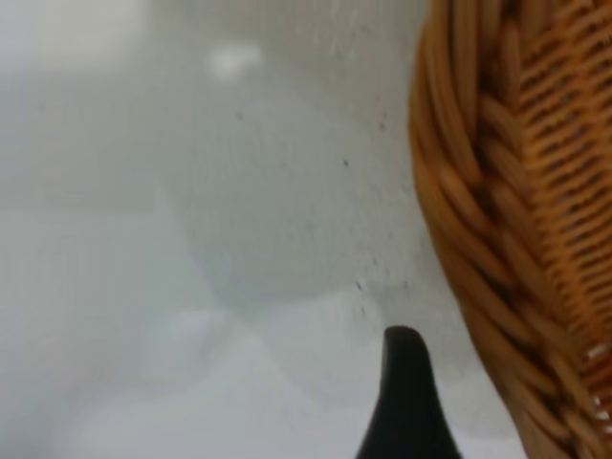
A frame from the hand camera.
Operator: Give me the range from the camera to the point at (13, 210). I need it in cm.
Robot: Close to 16.6 cm.
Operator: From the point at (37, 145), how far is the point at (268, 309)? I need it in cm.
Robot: Close to 8.5 cm.
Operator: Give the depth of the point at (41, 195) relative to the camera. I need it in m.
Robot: Depth: 0.166 m.
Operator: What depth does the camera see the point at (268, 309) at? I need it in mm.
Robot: Somewhere near 195 mm.
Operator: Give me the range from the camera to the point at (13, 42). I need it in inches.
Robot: Approximately 6.0 in.
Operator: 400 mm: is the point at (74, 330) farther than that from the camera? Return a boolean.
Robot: False
